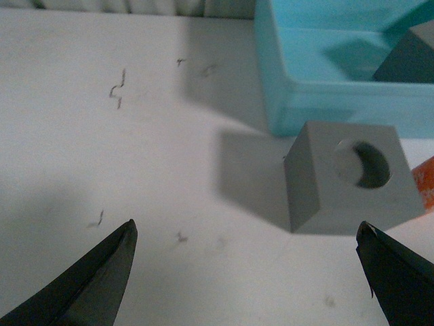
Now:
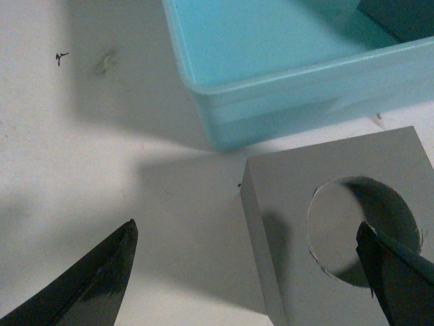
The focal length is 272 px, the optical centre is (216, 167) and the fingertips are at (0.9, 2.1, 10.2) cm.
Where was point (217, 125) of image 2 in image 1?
[287, 107]
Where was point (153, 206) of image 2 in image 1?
[228, 157]
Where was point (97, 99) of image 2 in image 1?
[200, 90]
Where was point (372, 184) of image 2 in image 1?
[369, 149]
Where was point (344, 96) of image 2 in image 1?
[359, 111]
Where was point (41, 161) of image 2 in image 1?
[161, 116]
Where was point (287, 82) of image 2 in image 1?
[335, 88]
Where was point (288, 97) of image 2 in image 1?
[332, 100]
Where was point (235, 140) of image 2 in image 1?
[290, 126]
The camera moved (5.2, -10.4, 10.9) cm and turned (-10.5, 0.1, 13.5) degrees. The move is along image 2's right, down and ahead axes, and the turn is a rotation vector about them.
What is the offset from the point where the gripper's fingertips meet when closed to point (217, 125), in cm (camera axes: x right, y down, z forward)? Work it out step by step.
Same point in image 1: (287, 107)
Lens distortion: small
Without the rotation = (287, 107) rotated by (10.5, -0.1, -13.5) degrees = (268, 36)
Parallax in y = 36 − 125 = -89 px
Pixels from centre = 36 − 167 = -131 px
Depth = (focal length × move down − pixels from centre × move ahead) / parallax = (272 × (-10.4) − (-131) × 10.9) / (-89) = (-2828.8 − (-1427.9)) / (-89) = -1400.9 / (-89) = 15.7 cm
Right of the camera = (x − centre x) × depth / focal length = (217 − 216) × 15.7 / 272 = 0.1 cm
Down from the camera = (y − centre y) × depth / focal length = (125 − 167) × 15.7 / 272 = -2.4 cm
From the fingertips = (right, down, depth) − fingertips = (0.1, -2.4, 15.7) − (0.9, 2.1, 10.2) = (-0.8, -4.5, 5.5) cm
If I closed now, would that point be between the fingertips? no
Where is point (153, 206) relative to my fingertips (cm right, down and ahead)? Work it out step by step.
Same point in image 1: (228, 157)
Lens distortion: small
Without the rotation = (228, 157) rotated by (10.5, -0.1, -13.5) degrees = (219, 104)
Parallax in y = 104 − 206 = -102 px
Pixels from centre = 104 − 167 = -63 px
Depth = (focal length × move down − pixels from centre × move ahead) / parallax = (272 × (-10.4) − (-63) × 10.9) / (-102) = (-2828.8 − (-686.7)) / (-102) = -2142.1 / (-102) = 21.0 cm
Right of the camera = (x − centre x) × depth / focal length = (153 − 216) × 21.0 / 272 = -4.9 cm
Down from the camera = (y − centre y) × depth / focal length = (206 − 167) × 21.0 / 272 = 3.0 cm
From the fingertips = (right, down, depth) − fingertips = (-4.9, 3.0, 21.0) − (0.9, 2.1, 10.2) = (-5.8, 0.9, 10.8) cm
If I closed now, would that point be between the fingertips? no
